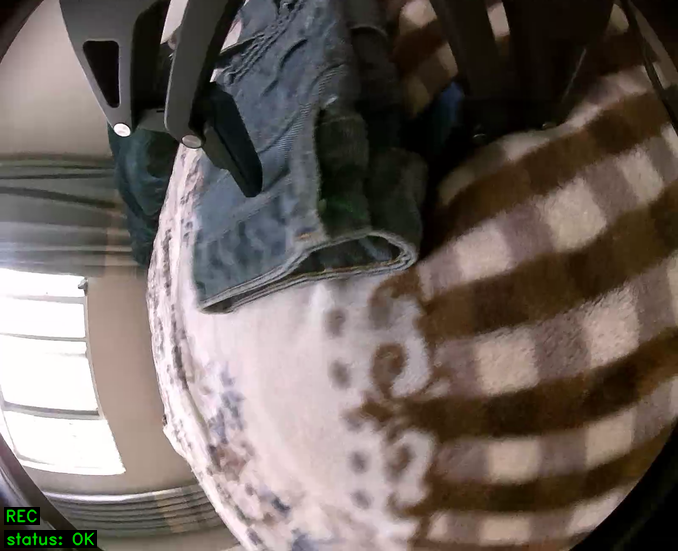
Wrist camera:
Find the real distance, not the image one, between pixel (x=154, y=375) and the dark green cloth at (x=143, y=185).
1.26 metres
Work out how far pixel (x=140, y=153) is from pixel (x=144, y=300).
1.13 metres
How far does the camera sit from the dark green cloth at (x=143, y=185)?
0.75 metres
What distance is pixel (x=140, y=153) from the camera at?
0.65 metres
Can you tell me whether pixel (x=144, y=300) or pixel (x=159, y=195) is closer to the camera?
pixel (x=159, y=195)
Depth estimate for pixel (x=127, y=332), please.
1.24 metres
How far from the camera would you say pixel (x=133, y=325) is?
1.28 metres
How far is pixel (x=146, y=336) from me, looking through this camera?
1.32 metres
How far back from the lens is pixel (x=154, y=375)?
1.28 metres
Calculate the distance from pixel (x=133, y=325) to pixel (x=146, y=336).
0.12 metres
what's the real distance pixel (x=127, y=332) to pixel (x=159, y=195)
1.09 metres
